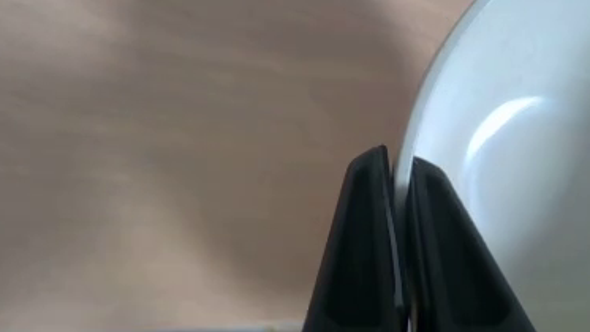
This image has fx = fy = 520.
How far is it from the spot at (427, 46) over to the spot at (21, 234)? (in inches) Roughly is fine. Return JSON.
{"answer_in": 7}

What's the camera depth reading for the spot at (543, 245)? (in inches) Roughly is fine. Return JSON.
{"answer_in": 6}

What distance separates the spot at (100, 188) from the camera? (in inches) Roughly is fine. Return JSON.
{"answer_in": 6}

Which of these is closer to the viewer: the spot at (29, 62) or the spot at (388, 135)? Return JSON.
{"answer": "spot at (29, 62)"}

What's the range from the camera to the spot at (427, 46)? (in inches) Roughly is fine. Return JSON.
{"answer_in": 9}

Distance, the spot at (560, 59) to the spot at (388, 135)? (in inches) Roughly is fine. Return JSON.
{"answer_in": 3}

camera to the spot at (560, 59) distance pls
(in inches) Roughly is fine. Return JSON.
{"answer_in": 5}

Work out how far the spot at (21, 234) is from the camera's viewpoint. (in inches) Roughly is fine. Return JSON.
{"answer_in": 5}

